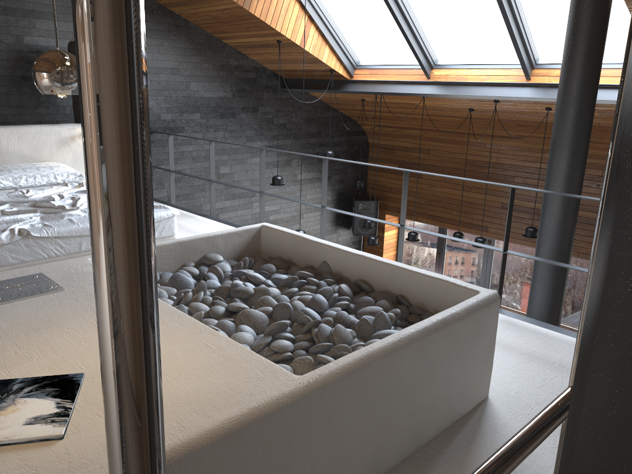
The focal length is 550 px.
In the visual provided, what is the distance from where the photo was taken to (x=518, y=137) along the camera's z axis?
26.5 ft

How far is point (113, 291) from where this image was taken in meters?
0.20

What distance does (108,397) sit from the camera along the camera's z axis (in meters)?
0.21

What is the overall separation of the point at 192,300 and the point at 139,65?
2769 mm

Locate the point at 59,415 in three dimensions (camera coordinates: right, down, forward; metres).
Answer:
(-0.74, 0.52, 1.59)

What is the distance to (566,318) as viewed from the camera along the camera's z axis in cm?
886

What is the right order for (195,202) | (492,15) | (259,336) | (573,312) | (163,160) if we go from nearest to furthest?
(259,336) → (492,15) → (163,160) → (195,202) → (573,312)

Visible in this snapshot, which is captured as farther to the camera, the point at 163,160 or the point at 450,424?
the point at 163,160

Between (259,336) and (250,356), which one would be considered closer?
(250,356)

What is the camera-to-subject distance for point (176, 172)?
23.1ft

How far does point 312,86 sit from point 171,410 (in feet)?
23.9

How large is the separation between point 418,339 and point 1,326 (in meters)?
1.67

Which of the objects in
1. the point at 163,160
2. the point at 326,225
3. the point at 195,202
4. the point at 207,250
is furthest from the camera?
the point at 326,225

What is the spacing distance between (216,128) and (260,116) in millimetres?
840

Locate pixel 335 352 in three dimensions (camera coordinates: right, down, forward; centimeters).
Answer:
(8, 51, 238)

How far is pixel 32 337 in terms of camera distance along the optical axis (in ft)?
6.88

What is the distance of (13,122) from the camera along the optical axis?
20.6 feet

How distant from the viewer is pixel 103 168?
186mm

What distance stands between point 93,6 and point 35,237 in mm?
3613

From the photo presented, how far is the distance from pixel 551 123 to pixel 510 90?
1244 millimetres

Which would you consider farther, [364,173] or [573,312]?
[364,173]

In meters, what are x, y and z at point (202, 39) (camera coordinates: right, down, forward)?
(-1.57, -2.72, 7.57)

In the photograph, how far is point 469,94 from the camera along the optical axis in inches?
257
